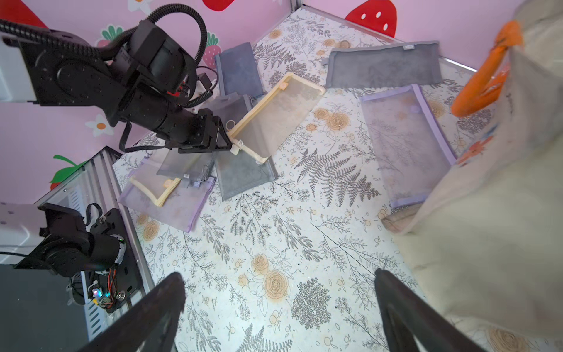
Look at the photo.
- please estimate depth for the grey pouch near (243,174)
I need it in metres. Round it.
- 0.42 metres
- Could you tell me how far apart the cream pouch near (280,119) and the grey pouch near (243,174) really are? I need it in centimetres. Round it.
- 15 centimetres
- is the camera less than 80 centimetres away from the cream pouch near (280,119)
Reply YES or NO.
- YES
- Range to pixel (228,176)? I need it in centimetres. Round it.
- 43 centimetres
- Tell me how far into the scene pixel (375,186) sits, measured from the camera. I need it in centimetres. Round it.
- 34 centimetres
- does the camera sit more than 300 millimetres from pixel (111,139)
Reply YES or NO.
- YES
